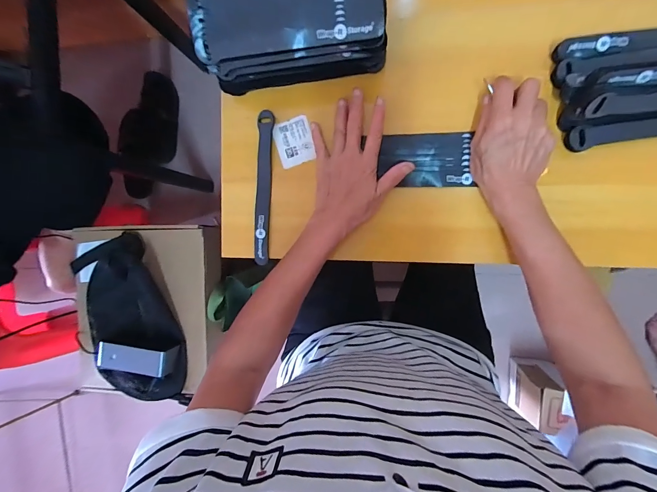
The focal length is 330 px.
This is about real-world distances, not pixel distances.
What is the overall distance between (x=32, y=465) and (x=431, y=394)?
1.633 m

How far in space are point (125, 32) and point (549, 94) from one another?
1.114 metres

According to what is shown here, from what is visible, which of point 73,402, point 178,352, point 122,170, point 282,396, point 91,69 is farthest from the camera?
point 73,402

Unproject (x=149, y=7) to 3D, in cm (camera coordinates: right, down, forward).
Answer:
(-38.8, -51.8, 72.1)

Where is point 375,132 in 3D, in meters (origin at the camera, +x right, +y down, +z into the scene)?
(0.057, -0.137, 0.399)

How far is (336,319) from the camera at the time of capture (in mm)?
592

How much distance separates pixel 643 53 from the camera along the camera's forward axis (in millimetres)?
348

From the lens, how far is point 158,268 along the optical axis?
0.636 m

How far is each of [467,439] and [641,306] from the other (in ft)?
2.996

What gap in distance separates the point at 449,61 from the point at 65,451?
166.9 cm

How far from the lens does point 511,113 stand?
348mm

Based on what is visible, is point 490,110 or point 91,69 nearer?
point 490,110

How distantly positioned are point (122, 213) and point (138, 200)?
67 millimetres

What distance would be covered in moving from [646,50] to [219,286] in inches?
27.48

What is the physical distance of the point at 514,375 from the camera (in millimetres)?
865

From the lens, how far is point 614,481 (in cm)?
23.2

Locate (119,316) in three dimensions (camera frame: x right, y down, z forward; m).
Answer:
(-0.403, 0.136, 0.642)

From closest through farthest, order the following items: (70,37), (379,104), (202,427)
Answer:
1. (202,427)
2. (379,104)
3. (70,37)

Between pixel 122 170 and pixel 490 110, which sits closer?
pixel 490 110

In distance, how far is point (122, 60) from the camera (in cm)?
96.9

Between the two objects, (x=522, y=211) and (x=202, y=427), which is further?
(x=522, y=211)

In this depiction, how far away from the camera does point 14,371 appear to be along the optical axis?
1220mm

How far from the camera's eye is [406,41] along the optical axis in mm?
421
